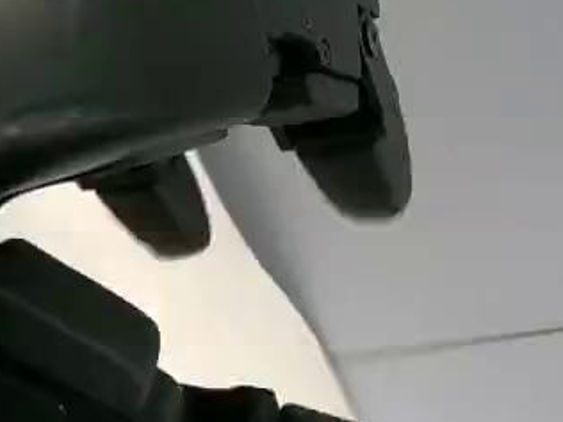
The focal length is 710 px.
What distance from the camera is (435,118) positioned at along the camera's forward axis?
0.40m

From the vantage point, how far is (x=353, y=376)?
494 mm

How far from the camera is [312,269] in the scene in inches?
18.50

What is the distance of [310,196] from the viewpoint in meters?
0.45

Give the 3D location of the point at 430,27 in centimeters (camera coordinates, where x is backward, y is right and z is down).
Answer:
(-37.9, 7.8, -9.5)

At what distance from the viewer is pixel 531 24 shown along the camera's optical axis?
14.00 inches

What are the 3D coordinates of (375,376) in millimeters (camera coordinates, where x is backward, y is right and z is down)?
(-483, 65, 117)

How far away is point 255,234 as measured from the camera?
474 millimetres

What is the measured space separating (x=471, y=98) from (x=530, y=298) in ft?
0.40

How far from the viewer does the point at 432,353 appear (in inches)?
17.84

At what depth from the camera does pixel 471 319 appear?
1.414ft

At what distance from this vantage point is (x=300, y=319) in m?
0.49

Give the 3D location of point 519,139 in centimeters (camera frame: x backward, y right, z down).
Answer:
(-37.9, 12.6, -3.7)
